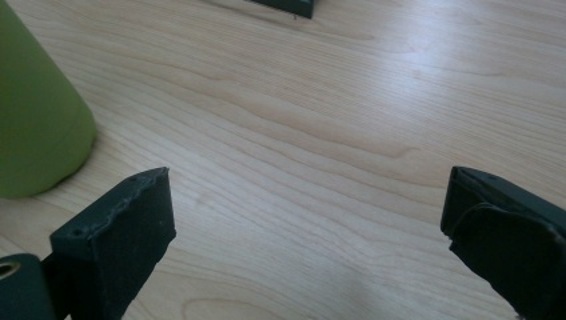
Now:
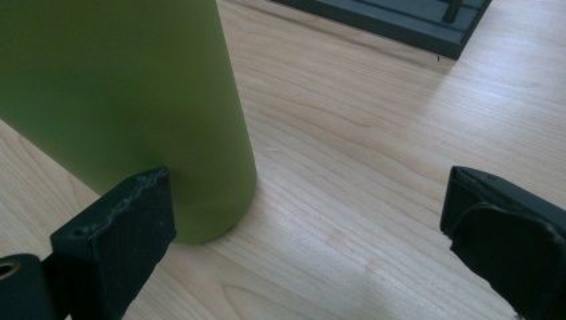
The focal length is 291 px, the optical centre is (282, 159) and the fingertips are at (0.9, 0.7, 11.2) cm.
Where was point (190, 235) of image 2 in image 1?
[17, 189]
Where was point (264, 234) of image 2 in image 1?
[103, 181]
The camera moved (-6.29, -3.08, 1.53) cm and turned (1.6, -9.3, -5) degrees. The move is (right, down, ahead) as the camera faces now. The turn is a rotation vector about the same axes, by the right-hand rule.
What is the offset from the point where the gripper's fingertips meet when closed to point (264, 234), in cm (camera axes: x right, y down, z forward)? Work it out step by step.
In image 1: (103, 181)
Lens distortion: small
Corrected for the turn = (103, 181) rotated by (-1.6, 9.3, 5) degrees = (161, 175)
Disparity in x = 161 − 264 = -103 px
Pixels from centre = 161 − 282 = -121 px
Depth = (focal length × move right − pixels from centre × move ahead) ÷ disparity = (291 × (-6.29) − (-121) × 1.53) ÷ (-103) = (-1830.39 − (-185.13)) ÷ (-103) = -1645.26 ÷ (-103) = 16.0 cm
Right of the camera = (x − centre x) × depth ÷ focal length = (264 − 282) × 16.0 ÷ 291 = -1.0 cm
Down from the camera = (y − centre y) × depth ÷ focal length = (234 − 159) × 16.0 ÷ 291 = 4.1 cm
Offset = (right, down, depth) − fingertips = (-1.0, 4.1, 16.0) − (0.9, 0.7, 11.2) = (-1.9, 3.4, 4.8) cm
Would closing now pinch that exact spot? no
